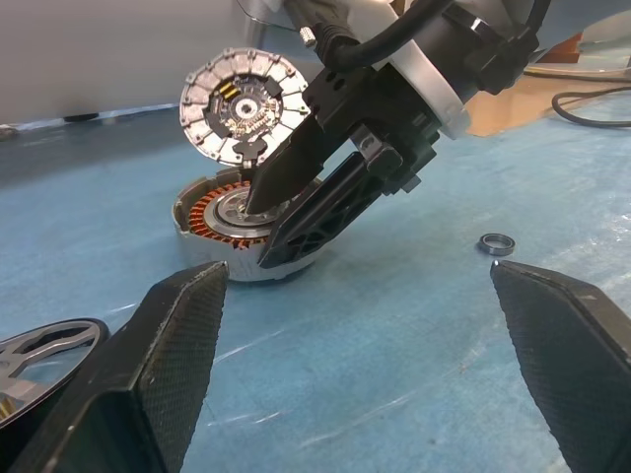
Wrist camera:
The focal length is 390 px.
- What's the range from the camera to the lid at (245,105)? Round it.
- approx. 25cm
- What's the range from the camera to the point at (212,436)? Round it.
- approx. 14cm
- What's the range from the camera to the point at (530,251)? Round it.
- approx. 22cm
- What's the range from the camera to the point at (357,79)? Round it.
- approx. 15cm
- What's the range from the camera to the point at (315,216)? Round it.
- approx. 18cm
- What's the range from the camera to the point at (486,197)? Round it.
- approx. 28cm
